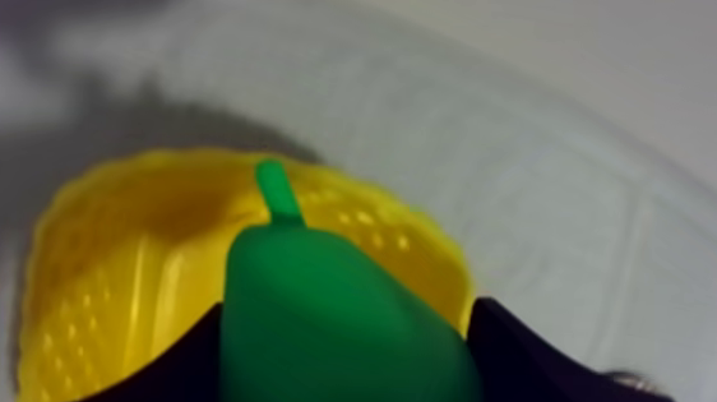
[request] Find the depth of the point at (x=397, y=28).
a. 0.189 m
b. 0.334 m
[reply] b
[request] the point at (x=295, y=63) vs the point at (x=565, y=28), which is further away
a. the point at (x=565, y=28)
b. the point at (x=295, y=63)
[reply] a
[request] what depth is the point at (x=42, y=158) at
a. 0.264 m
b. 0.073 m
c. 0.139 m
d. 0.039 m
[reply] a
[request] Work out how much farther the point at (x=544, y=275) lies from the camera than the point at (x=282, y=147) does.
a. 0.055 m
b. 0.112 m
[reply] a
[request] The point at (x=89, y=28) is how far from the camera?
a. 0.161 m
b. 0.095 m
c. 0.274 m
d. 0.466 m
[reply] c
[request] Estimate the distance that separates the point at (x=565, y=28) and the point at (x=282, y=147).
a. 0.560 m
b. 0.262 m
[reply] b
